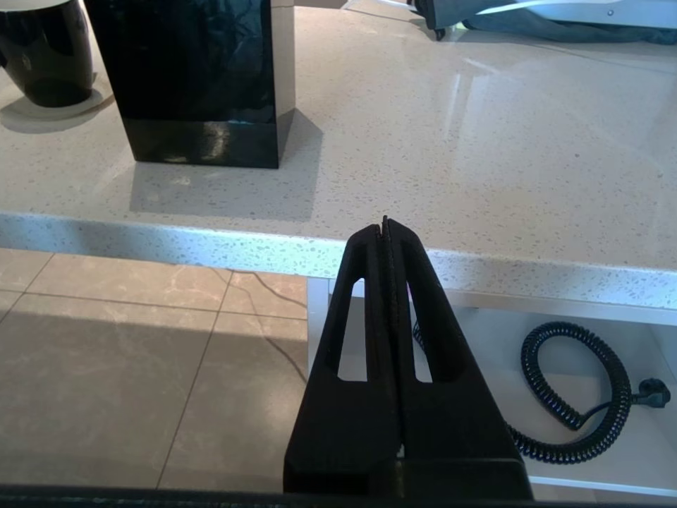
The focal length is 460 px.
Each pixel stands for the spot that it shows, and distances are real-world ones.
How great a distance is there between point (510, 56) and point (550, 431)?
455 millimetres

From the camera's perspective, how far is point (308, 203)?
34.0 centimetres

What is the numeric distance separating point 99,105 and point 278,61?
0.24 m

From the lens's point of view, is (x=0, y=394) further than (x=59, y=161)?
Yes

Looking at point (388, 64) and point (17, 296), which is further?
point (17, 296)

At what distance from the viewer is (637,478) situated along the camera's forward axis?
512 mm

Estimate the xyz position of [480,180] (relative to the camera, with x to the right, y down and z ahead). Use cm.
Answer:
(11.5, -5.9, 36.3)

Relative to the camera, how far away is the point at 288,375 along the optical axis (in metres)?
1.08

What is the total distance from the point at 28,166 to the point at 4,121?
3.95 inches

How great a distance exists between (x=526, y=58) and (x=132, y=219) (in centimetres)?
48.7

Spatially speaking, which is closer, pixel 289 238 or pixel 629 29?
pixel 289 238

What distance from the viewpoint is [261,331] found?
1162 millimetres

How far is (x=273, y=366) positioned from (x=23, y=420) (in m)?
0.57

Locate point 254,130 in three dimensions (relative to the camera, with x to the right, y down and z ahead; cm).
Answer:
(-6.4, -9.6, 35.1)

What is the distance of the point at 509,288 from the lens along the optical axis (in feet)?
1.03

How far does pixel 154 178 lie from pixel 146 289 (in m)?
0.99

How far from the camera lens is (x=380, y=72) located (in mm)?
516

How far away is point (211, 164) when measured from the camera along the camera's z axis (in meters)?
0.38

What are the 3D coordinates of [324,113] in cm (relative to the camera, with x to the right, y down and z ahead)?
(-1.3, -13.6, 44.1)

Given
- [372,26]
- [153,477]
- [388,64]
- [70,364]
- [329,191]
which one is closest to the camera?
[329,191]

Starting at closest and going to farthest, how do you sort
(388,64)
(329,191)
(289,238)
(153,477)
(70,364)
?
(289,238) < (329,191) < (388,64) < (153,477) < (70,364)

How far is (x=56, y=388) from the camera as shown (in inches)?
41.95

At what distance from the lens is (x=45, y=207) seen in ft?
1.10
